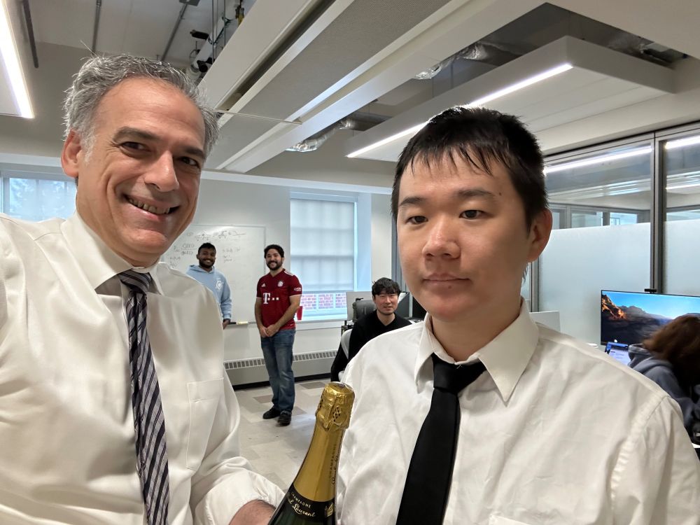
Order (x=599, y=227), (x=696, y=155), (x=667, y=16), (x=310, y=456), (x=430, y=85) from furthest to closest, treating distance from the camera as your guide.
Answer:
(x=430, y=85) → (x=599, y=227) → (x=696, y=155) → (x=667, y=16) → (x=310, y=456)

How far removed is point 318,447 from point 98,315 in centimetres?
54

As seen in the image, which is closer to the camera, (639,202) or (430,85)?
(639,202)

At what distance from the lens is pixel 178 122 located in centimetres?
90

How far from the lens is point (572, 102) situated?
3236 mm

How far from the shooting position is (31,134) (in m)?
4.01

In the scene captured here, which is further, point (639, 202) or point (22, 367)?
point (639, 202)

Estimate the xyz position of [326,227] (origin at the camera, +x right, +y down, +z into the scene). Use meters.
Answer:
(-0.41, -0.61, 7.41)

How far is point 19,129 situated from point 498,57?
14.7 ft

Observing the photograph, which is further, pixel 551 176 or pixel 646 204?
pixel 551 176

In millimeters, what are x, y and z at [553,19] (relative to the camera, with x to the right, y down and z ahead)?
(1686, -2017, 3518)

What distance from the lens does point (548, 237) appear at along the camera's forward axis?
2.79 feet

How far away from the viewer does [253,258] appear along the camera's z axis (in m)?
6.34

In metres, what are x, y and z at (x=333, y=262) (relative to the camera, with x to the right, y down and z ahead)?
(-0.29, 0.01, 7.47)

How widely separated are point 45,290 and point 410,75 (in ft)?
7.91

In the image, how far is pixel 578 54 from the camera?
8.45ft

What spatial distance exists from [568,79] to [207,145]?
8.67ft

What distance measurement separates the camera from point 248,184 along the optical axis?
636 cm

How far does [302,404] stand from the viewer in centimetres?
523

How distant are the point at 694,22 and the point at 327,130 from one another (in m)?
3.41

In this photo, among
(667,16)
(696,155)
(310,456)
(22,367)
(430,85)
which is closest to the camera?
(310,456)

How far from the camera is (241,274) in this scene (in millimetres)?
6270

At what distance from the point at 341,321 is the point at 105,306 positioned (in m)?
6.30
